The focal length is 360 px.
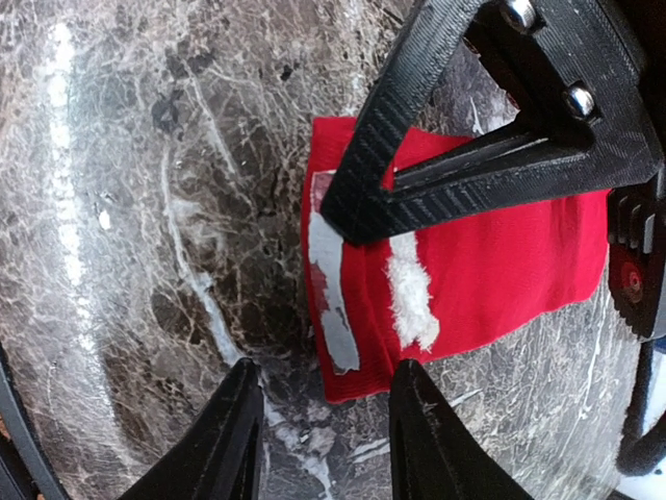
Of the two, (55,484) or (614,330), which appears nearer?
(55,484)

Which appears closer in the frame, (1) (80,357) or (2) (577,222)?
(1) (80,357)

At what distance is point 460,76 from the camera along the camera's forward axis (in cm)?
12.7

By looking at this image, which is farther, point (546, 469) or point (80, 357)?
point (546, 469)

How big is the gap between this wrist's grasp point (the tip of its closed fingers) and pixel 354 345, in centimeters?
2.2

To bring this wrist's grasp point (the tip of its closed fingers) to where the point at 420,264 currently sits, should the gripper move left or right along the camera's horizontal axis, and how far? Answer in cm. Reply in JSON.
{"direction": "right", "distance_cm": 3.3}

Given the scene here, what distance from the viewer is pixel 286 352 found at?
0.361 ft

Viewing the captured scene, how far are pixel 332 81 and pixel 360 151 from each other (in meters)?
0.044

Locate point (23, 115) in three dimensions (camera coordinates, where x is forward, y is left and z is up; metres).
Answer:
(0.069, 0.082, 0.037)

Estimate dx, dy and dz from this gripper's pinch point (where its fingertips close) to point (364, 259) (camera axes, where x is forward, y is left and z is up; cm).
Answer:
(1.5, -1.0, 2.8)

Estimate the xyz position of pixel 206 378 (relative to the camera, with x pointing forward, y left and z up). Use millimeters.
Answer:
(100, 35, -39)

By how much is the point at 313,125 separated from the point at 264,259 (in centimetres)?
4.3

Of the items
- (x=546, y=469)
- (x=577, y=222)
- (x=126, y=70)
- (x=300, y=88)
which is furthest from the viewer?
(x=546, y=469)

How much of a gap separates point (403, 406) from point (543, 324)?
147 mm

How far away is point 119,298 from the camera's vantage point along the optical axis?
87 mm

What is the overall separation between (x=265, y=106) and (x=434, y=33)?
56mm

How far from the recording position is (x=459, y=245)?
0.130 m

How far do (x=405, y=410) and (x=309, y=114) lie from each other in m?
0.086

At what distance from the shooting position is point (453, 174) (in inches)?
3.12

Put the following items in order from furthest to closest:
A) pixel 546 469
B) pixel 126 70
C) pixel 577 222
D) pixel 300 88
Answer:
1. pixel 546 469
2. pixel 577 222
3. pixel 300 88
4. pixel 126 70

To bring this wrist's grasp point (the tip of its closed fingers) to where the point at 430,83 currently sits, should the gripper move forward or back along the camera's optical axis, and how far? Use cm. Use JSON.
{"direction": "back", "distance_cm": 1.7}

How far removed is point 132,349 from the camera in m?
0.090

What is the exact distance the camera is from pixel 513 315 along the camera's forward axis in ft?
0.494

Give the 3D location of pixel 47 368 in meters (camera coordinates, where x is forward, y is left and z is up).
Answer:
(0.079, 0.081, -0.034)

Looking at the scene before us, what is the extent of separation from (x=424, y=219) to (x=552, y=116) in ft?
0.136

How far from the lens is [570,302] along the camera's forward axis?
0.593ft

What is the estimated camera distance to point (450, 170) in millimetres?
83
